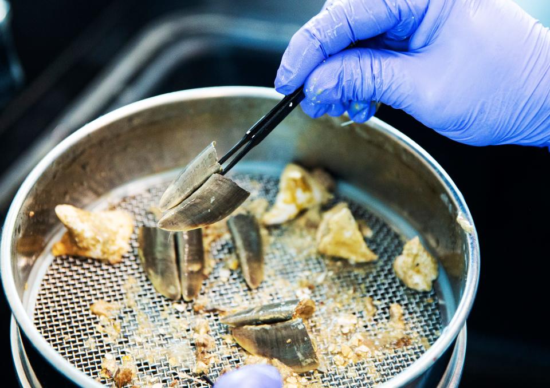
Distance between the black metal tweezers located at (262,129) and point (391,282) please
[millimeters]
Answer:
About 97 mm.
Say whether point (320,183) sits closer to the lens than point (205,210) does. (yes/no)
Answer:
No
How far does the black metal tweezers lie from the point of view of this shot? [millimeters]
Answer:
Somewhere near 341 mm.
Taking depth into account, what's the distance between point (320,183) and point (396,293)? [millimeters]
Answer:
Around 75 mm.
